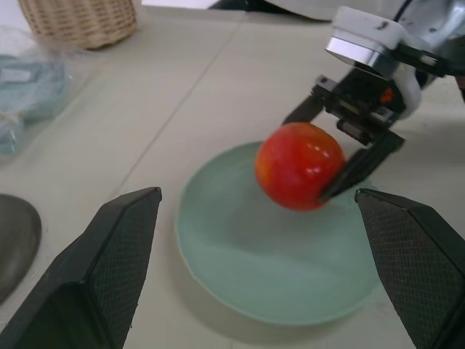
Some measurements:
[INFO] the fruit distance from viewpoint: 21 cm
[INFO] width of the fruit: 6 cm
